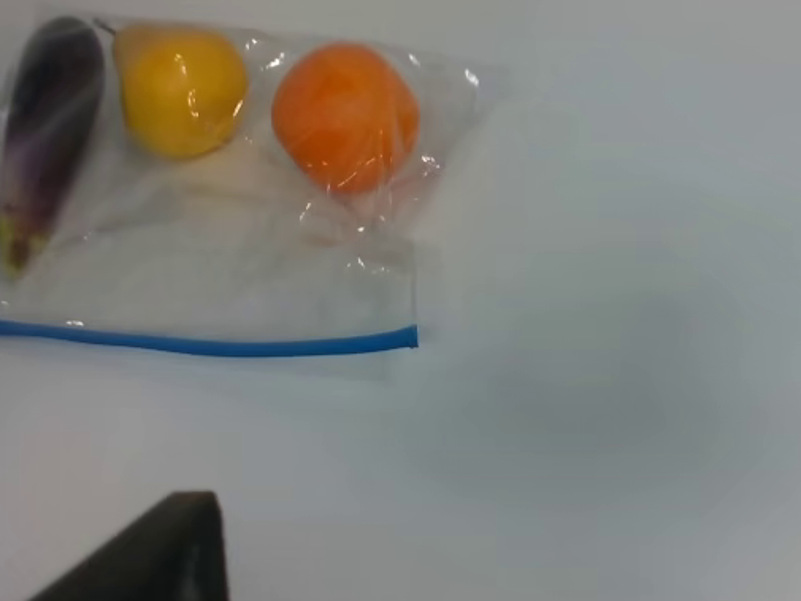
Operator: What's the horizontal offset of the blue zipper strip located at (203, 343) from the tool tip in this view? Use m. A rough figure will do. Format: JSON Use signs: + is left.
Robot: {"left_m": 0.14}
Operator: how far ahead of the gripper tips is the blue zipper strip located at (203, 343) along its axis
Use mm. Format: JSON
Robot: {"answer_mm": 323}
